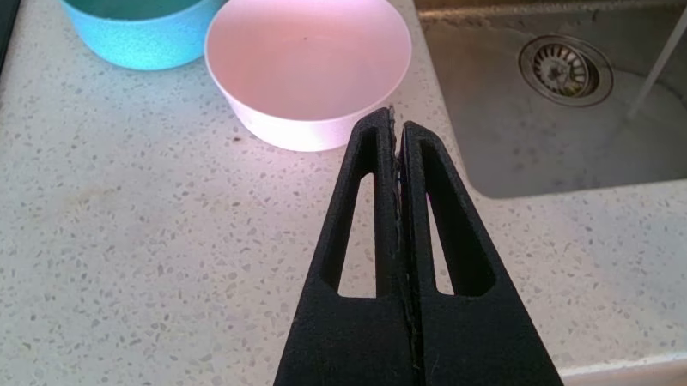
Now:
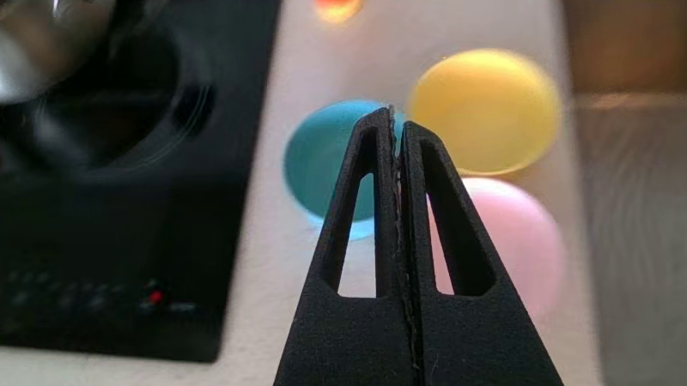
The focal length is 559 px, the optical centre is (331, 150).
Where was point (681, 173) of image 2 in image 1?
[502, 74]
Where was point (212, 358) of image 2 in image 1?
out of view
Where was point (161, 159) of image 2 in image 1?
out of view
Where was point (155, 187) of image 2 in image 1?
out of view
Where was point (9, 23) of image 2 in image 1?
out of view
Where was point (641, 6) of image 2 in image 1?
out of view
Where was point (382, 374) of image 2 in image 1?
on the gripper
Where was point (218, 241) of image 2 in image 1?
out of view
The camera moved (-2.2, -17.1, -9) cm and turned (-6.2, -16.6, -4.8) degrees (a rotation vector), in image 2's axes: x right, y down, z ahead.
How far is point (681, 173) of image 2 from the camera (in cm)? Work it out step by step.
Match in image 1: (502, 74)
Lens distortion: small
With the camera's turn undone = (502, 74) rotated by (6.2, 16.6, 4.8) degrees = (719, 19)
Parallax in y = 19 - 173 = -154 px
Pixels from centre = 19 - 150 = -131 px
Depth = (focal length * move down - pixels from centre * move ahead) / parallax = (559 * (-17.1) - (-131) * (-9)) / (-154) = (-9558.9 - 1179) / (-154) = -10737.9 / (-154) = 69.7 cm
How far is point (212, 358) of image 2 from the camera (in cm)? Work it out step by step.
Match in image 1: out of view, so can't triangulate
Estimated depth ≈ 44.4 cm
